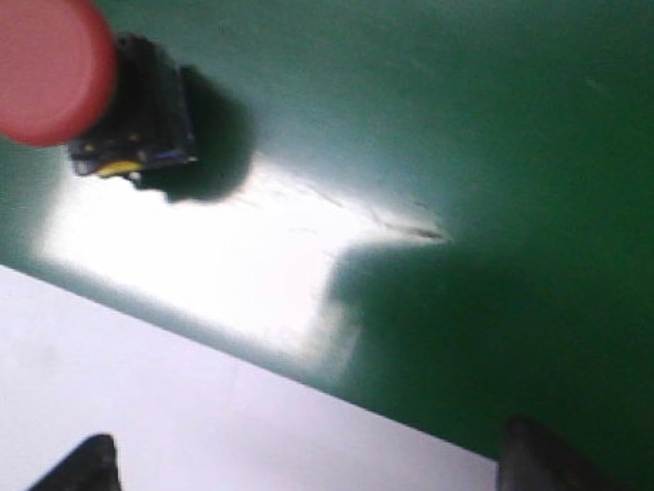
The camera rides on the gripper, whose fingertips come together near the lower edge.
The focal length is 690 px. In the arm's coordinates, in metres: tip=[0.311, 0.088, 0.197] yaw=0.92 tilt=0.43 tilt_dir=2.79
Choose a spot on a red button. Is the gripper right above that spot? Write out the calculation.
Red button: at (37, 63)
Going straight down, the gripper lands at: (358, 407)
Error right in the picture ≈ -0.065 m
Error up in the picture ≈ 0.087 m
Picture right, in the arm's axes = (cos(yaw), sin(yaw)) = (cos(0.92), sin(0.92)) = (0.606, 0.796)
Picture up, in the arm's axes = (-sin(yaw), cos(yaw)) = (-0.796, 0.606)
Move = error right × picture right + error up × picture up = -0.065 × (0.606, 0.796) + 0.087 × (-0.796, 0.606) = (-0.109, 0.001) m
New position = tip + move = (0.311, 0.088) + (-0.109, 0.001) = (0.202, 0.089) m
Distance to move = √((-0.109)² + 0.001²) = 0.109 m
Lined up (within 0.02 m)? 0.109 ≥ 0.02, so no
